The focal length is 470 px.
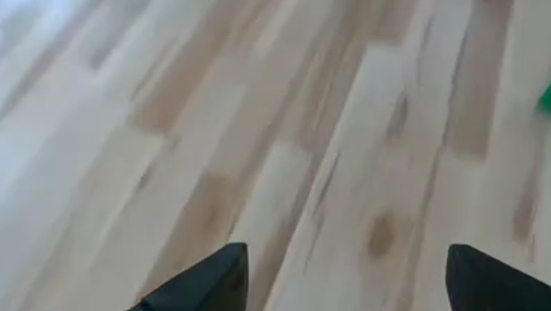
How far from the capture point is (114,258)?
0.349 meters

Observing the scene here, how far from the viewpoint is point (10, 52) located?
1.507 feet

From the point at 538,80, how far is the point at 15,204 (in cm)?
47.5

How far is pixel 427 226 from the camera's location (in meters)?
0.359

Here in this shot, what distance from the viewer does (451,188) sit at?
37.7cm

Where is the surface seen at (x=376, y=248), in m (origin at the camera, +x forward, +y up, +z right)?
(0.350, -0.071, 0.078)

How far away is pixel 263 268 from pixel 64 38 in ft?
0.986

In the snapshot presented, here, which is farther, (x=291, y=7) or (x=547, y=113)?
(x=291, y=7)

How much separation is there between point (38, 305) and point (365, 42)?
360mm

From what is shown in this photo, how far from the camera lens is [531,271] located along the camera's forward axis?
0.337 metres

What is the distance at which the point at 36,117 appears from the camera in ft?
1.374

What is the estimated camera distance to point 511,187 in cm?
37.7

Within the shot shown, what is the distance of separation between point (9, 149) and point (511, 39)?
48.0cm

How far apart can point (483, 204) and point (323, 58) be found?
0.659ft

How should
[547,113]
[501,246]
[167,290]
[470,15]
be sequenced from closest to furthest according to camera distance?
[167,290] → [501,246] → [547,113] → [470,15]

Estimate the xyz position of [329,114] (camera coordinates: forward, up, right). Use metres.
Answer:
(0.419, 0.036, 0.048)

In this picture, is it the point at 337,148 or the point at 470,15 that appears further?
the point at 470,15

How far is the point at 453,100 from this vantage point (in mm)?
428

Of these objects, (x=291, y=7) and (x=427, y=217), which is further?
(x=291, y=7)

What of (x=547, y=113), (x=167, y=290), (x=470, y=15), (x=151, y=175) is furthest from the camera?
(x=470, y=15)

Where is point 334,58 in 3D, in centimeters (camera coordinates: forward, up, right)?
(45.6, 9.3, 5.8)

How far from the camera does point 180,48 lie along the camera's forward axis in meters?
0.463

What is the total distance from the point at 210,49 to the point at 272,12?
8.0 cm
